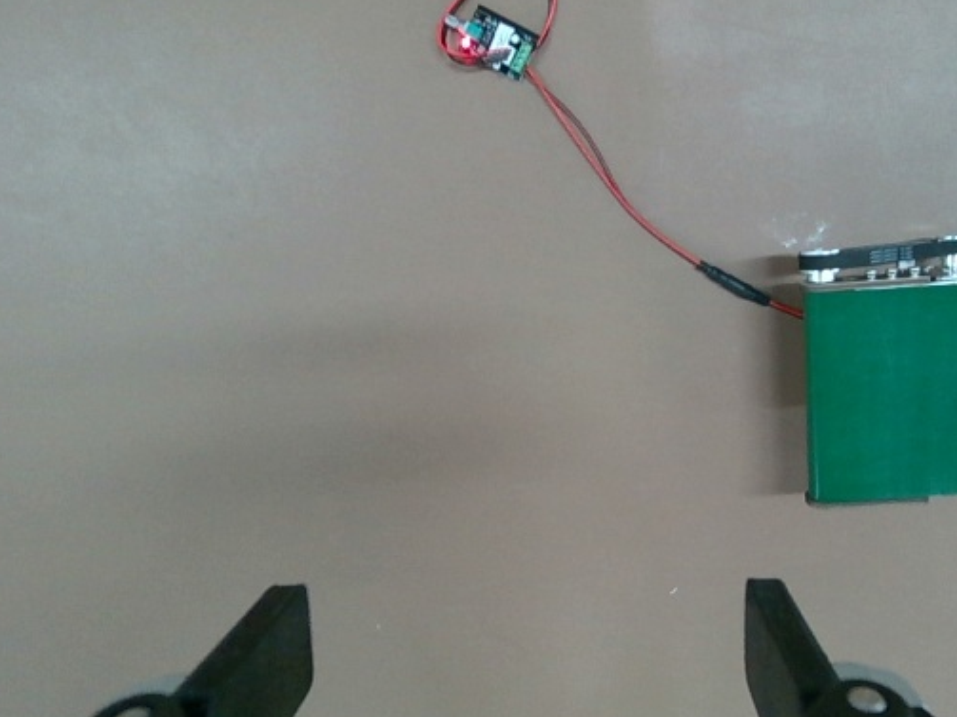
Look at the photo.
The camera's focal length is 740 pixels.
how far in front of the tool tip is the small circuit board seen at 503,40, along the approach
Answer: Around 376mm
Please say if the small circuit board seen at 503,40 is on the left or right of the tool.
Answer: Left
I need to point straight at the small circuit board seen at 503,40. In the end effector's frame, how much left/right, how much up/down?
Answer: Left 44mm, then up 227mm
